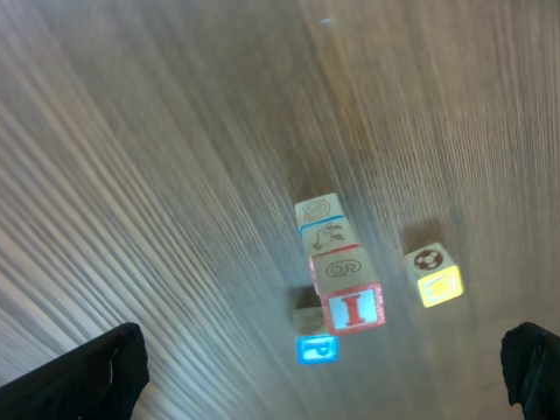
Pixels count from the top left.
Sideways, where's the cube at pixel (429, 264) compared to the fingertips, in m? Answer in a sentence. The lateral move that lines the hand up with the cube at pixel (429, 264) is 0.071 metres right.
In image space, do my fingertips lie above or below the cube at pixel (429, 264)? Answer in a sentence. In the photo, the fingertips are below the cube at pixel (429, 264).
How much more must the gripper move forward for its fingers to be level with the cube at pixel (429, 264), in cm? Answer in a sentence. The gripper's remaining advance to be level with the cube at pixel (429, 264) is 15.8 centimetres.
